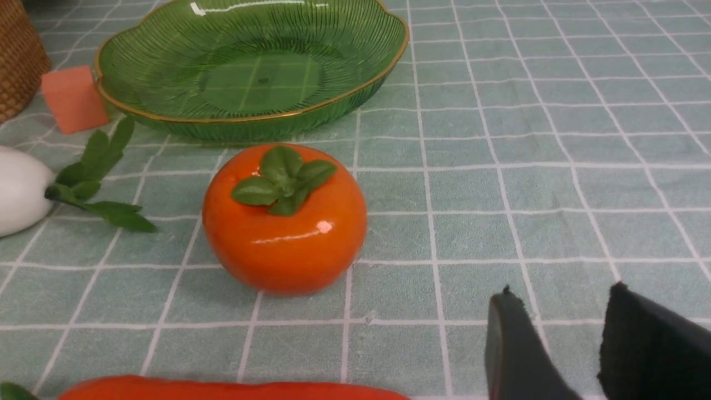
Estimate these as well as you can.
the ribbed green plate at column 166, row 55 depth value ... 45.4 cm
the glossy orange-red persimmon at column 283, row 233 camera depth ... 23.8 cm
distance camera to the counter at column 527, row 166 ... 34.4 cm
